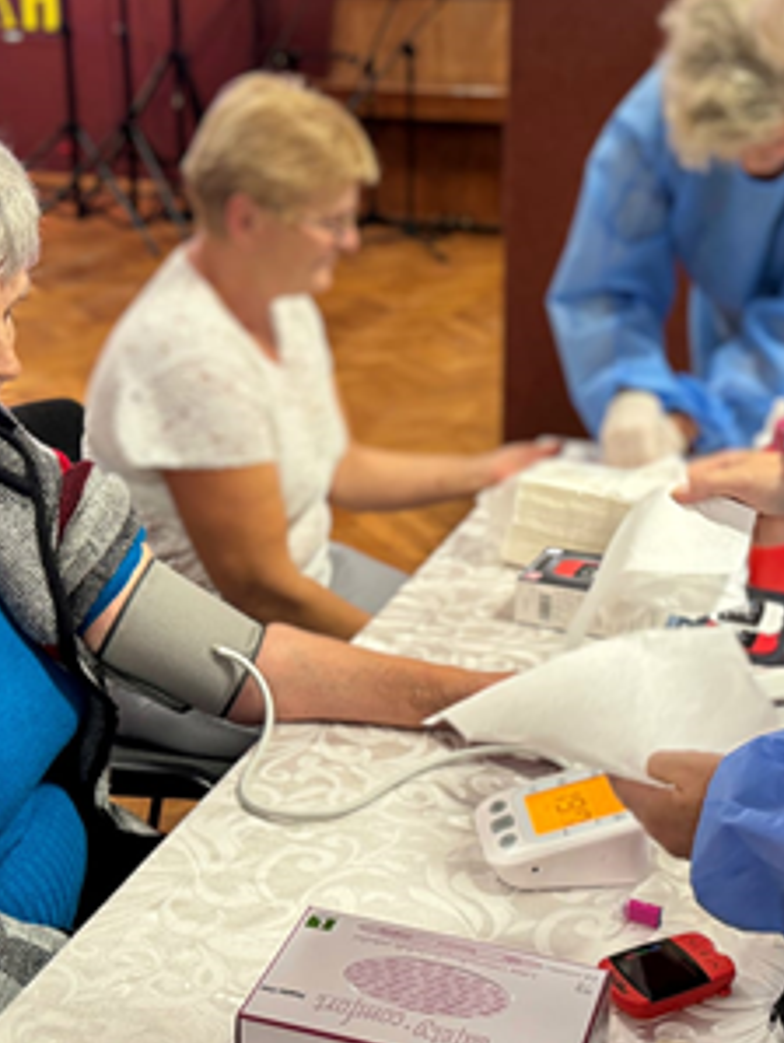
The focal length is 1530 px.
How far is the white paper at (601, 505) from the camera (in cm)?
169.4
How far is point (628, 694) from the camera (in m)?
1.074
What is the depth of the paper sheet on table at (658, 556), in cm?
143.6
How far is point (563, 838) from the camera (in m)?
1.119
